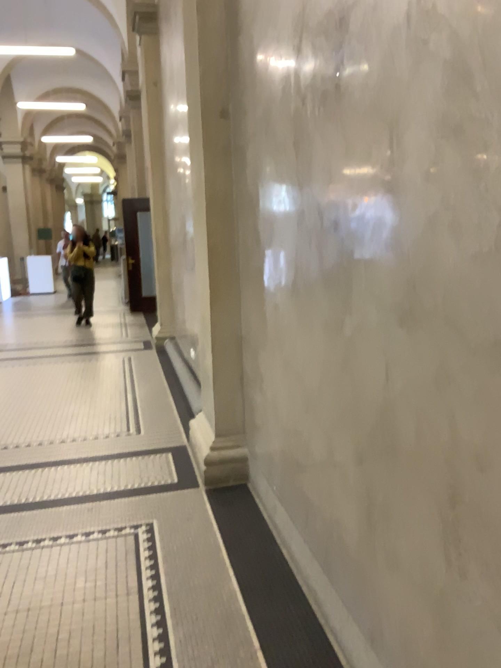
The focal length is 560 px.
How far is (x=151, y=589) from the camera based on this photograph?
95.4 inches

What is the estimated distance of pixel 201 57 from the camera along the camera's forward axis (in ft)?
10.7

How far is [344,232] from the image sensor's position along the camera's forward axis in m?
1.74

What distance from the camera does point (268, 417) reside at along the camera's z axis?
9.22 ft

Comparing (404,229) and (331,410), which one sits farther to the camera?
(331,410)

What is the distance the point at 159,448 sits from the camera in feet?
13.1

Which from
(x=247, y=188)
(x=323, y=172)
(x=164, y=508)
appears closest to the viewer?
(x=323, y=172)

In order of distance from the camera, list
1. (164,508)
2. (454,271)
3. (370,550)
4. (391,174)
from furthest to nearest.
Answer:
(164,508), (370,550), (391,174), (454,271)

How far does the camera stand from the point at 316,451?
2158mm

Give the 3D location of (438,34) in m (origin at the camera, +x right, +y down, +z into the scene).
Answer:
(0.39, -0.62, 1.17)

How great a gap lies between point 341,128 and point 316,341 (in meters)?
0.75

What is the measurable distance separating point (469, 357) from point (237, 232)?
215cm

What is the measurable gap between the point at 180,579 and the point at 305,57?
2.18 m

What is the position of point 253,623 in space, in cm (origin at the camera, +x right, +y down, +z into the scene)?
(1, 114, 219)

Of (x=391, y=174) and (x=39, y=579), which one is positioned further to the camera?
(x=39, y=579)

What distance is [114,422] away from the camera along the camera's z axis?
4555 mm

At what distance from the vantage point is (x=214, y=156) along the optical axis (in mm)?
3260

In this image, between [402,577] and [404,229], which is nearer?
[404,229]

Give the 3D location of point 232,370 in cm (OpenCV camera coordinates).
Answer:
(-11, 23, 332)

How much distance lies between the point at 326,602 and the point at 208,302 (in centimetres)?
184

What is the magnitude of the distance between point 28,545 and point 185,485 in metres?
0.95

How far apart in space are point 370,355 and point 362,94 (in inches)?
28.3

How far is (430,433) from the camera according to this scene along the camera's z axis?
1317 millimetres
